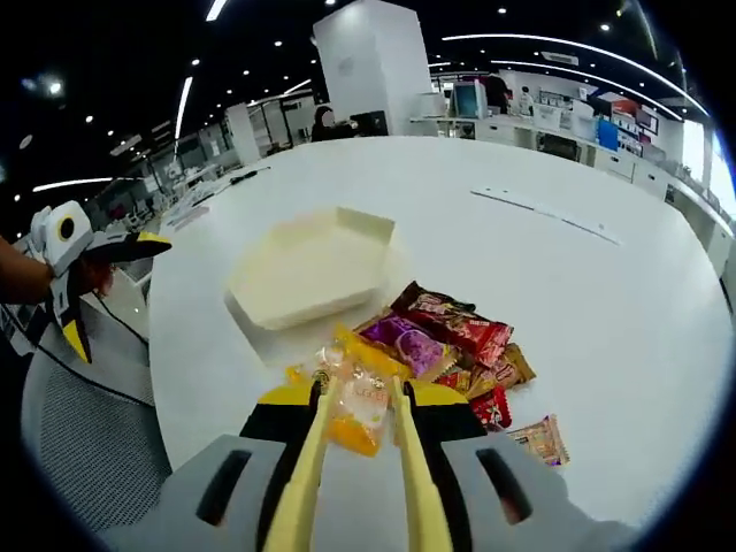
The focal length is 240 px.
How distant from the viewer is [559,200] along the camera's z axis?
340 millimetres

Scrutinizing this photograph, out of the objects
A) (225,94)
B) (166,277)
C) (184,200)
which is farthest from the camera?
(225,94)

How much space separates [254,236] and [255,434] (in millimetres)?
418

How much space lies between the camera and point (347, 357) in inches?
6.63

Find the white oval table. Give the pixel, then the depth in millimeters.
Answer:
[552, 219], 299 millimeters

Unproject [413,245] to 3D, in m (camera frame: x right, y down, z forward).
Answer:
(0.062, -0.040, 0.301)

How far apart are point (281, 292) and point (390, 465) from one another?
0.212m

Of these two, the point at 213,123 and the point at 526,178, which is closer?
the point at 526,178

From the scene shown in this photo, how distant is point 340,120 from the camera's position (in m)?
2.856

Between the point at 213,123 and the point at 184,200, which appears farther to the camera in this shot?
the point at 213,123

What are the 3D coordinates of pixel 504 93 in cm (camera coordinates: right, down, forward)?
(228.5, -300.3, 261.7)

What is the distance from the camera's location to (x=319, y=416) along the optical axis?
0.074 meters

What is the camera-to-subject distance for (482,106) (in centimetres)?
165.8

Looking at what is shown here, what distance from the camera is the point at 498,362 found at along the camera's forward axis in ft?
0.480

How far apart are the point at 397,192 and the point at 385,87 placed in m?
2.621

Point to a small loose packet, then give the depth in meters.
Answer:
(538, 438), 0.095 meters

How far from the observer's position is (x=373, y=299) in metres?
0.241

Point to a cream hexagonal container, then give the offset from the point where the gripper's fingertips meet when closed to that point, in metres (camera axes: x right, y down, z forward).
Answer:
[308, 270], offset (-0.079, -0.063, 0.163)

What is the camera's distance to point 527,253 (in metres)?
0.249

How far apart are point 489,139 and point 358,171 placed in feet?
6.271
